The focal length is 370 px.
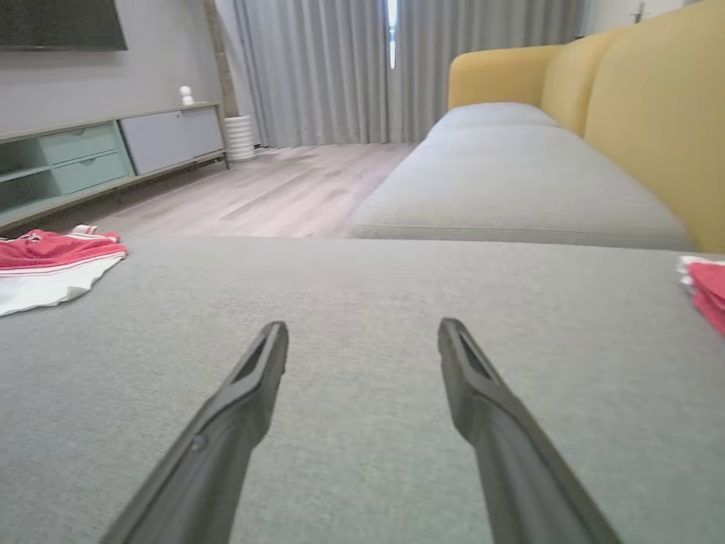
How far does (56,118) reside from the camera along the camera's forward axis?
2.121 meters

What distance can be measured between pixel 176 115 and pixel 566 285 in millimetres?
2804

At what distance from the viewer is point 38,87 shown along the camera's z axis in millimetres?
2019

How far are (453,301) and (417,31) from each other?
3597 mm

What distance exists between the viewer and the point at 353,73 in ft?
11.555

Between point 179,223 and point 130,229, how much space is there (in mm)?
240

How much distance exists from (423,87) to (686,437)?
3669mm

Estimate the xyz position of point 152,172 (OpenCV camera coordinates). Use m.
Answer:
(-1.317, -0.620, 2.359)

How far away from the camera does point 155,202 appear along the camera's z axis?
230.3 centimetres

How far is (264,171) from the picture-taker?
2.908 m

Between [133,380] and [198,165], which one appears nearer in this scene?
[133,380]

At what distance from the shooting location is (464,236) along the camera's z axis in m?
0.620

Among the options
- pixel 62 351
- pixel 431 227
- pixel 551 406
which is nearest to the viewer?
pixel 551 406

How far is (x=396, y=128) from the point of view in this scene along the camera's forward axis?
360.7cm

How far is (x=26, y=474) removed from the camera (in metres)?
0.203

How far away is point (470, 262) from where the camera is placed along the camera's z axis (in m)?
0.380

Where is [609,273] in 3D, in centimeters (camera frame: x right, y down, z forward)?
(22.9, 0.2, 34.7)

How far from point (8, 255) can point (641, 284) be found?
0.677 meters

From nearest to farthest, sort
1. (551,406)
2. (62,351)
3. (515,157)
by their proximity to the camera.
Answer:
(551,406), (62,351), (515,157)

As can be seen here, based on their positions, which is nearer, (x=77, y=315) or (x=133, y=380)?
(x=133, y=380)

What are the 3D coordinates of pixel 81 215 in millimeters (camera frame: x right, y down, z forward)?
(-1643, -330, 2165)

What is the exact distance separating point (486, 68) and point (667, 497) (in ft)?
9.155

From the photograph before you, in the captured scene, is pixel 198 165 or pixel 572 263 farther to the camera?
pixel 198 165
